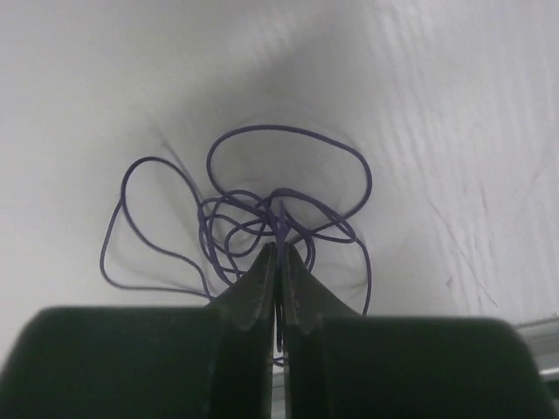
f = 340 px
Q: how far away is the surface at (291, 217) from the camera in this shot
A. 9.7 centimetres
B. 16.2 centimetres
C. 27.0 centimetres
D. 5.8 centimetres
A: B. 16.2 centimetres
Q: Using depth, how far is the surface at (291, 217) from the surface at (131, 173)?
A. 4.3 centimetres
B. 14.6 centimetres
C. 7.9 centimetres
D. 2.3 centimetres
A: C. 7.9 centimetres
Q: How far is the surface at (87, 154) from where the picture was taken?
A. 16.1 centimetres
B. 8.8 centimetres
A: A. 16.1 centimetres
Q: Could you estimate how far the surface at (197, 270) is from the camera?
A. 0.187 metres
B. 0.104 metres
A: A. 0.187 metres
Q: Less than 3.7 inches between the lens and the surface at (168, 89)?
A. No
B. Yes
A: A. No
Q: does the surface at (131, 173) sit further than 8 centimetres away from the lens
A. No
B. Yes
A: B. Yes
